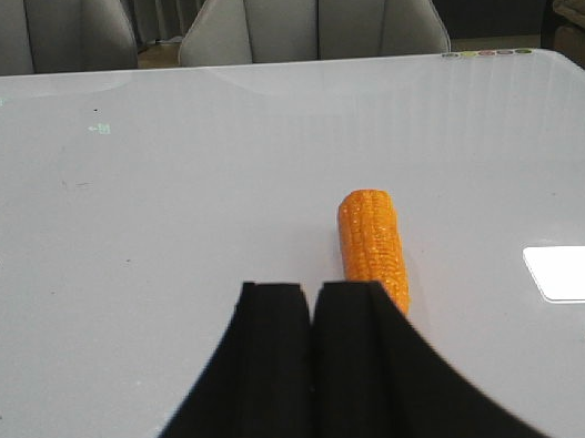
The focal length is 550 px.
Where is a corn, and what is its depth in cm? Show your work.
Location: (373, 244)
Endpoints: (342, 258), (402, 250)
Span in pixels = √((402 − 342)² + (258 − 250)²) = 61 px
Actual span ≈ 4.1 cm
Distance from the camera = focal length × actual span / span in pixels = 550 × 4.1 / 61 = 37.0 cm
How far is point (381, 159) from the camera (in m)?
0.564
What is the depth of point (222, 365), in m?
0.088
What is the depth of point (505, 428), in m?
0.069
